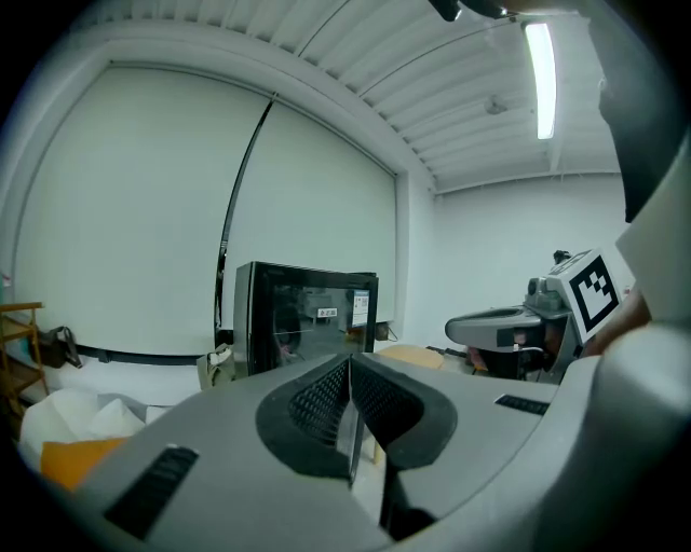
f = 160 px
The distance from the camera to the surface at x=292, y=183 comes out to 1.12 m.
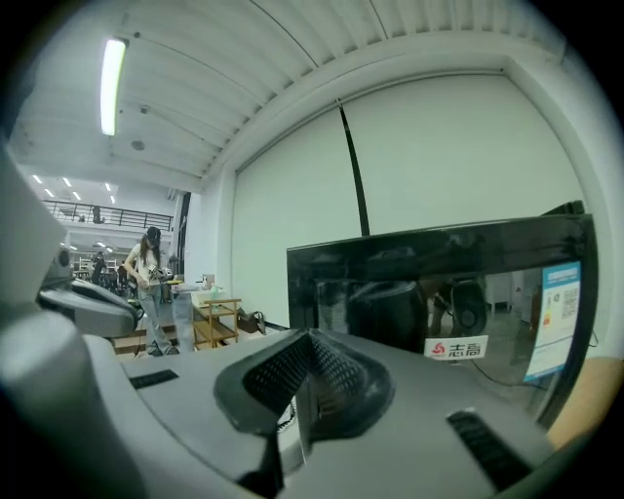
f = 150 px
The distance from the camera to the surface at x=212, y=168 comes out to 1.85 m.
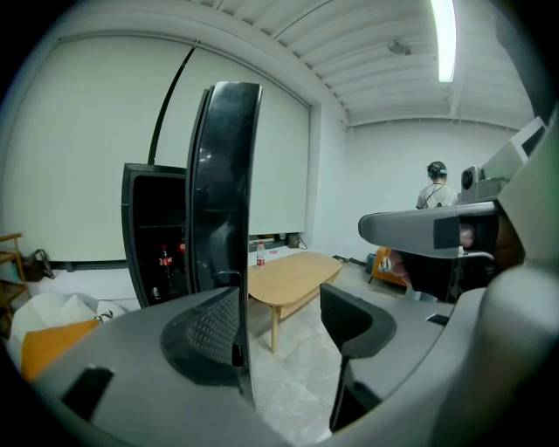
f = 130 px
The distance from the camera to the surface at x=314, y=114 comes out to 1.62 m.
